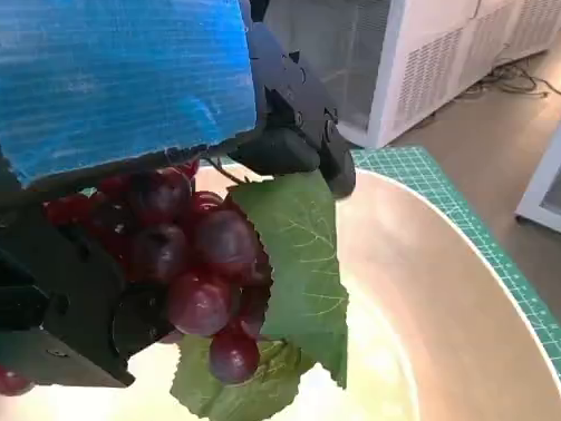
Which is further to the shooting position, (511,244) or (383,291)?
(511,244)

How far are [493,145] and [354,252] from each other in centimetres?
181.4

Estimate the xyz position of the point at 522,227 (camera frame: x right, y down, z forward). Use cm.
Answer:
(78.2, 5.7, 144.0)

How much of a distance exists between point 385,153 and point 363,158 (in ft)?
0.079

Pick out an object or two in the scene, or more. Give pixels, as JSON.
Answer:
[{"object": "grapes", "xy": [180, 262]}]

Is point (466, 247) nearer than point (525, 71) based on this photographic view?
Yes

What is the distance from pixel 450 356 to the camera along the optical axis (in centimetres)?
23.0

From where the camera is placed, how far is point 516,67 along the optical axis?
255.7 cm

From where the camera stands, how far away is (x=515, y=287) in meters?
0.286

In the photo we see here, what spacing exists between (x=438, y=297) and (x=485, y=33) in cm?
211.3

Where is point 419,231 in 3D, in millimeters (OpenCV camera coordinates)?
(83, 13, 265)

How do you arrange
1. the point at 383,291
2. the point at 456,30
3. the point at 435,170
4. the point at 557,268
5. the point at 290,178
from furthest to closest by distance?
the point at 456,30
the point at 557,268
the point at 435,170
the point at 383,291
the point at 290,178

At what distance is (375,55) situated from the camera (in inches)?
64.86

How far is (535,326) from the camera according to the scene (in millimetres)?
262

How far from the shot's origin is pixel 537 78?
241.8cm

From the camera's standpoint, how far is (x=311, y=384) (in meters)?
0.226

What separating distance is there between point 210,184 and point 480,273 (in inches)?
6.21

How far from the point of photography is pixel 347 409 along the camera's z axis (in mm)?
216
